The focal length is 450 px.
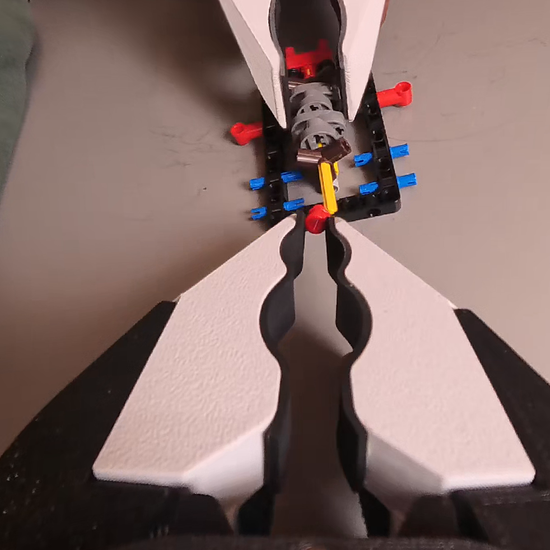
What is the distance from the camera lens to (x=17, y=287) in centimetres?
23.2

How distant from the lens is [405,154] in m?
0.190

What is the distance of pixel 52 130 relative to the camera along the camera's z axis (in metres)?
0.281

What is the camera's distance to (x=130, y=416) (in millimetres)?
75

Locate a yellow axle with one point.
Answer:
(327, 186)

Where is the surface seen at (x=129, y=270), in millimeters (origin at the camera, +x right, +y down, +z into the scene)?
(-65, -3, 215)

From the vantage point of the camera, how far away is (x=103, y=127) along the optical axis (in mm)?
268

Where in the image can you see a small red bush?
[315,219]

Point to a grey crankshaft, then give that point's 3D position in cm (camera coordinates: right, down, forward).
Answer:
(316,116), at (1.8, -6.5, 18.0)

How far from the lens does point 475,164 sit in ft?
0.596

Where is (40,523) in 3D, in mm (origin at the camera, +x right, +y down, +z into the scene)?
(-29, 32, 63)

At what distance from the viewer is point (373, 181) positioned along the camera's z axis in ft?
0.631

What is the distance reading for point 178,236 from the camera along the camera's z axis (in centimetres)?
21.5
